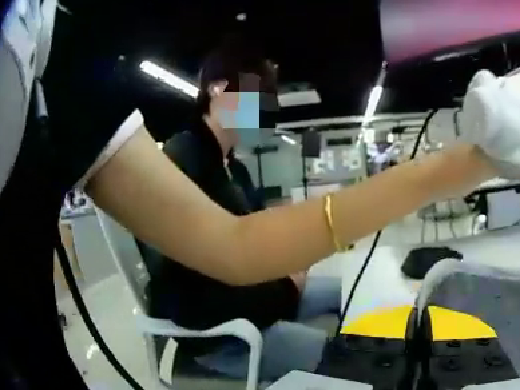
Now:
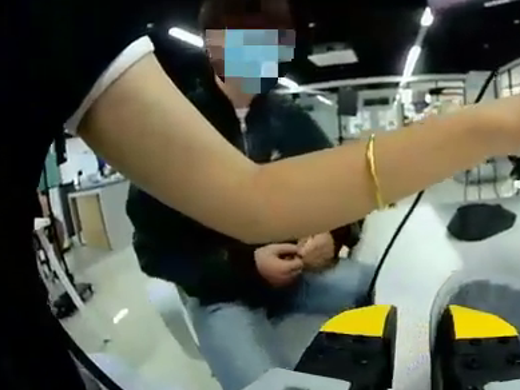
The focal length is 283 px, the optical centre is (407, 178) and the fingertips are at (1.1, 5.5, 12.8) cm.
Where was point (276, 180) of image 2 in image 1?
[253, 230]
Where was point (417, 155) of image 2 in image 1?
[367, 205]
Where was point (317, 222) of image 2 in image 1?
[288, 265]
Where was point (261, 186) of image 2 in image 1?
[241, 236]
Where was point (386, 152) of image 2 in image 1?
[341, 205]
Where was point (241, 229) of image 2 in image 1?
[226, 273]
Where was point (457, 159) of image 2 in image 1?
[403, 205]
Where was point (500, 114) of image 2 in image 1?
[432, 165]
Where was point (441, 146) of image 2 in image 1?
[387, 195]
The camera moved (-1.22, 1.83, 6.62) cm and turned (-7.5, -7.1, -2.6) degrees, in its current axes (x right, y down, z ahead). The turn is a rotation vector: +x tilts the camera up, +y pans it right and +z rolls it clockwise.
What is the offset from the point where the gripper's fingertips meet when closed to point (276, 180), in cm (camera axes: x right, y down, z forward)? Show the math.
In image 1: (253, 230)
Lens distortion: too large to triangulate
Depth ~ 22.4 cm
Right of the camera ~ -11.3 cm
Down from the camera ~ 0.2 cm
From the fingertips = (right, down, depth) - fingertips = (-11.3, 0.2, 22.4) - (1.1, 5.5, 12.8) = (-12.4, -5.3, 9.6) cm
Between the fingers? no
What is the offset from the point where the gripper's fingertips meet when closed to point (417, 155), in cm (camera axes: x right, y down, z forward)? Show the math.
In image 1: (367, 205)
Lens distortion: small
With the camera's turn undone = (367, 205) rotated by (7.5, 7.1, 2.6) degrees = (402, 167)
Shift in x = 402 - 417 = -15 px
Pixels from centre = 402 - 407 = -5 px
Depth = (focal length * move right - pixels from centre * move ahead) / shift = (283 * (-1.22) - (-5) * 6.62) / (-15) = (-345.26 - (-33.1)) / (-15) = -312.16 / (-15) = 20.8 cm
Right of the camera = (x - centre x) * depth / focal length = (417 - 407) * 20.8 / 283 = 0.7 cm
Down from the camera = (y - centre y) * depth / focal length = (155 - 178) * 20.8 / 283 = -1.7 cm
From the fingertips = (right, down, depth) - fingertips = (0.7, -1.7, 20.8) - (1.1, 5.5, 12.8) = (-0.4, -7.2, 8.0) cm
Between the fingers? no
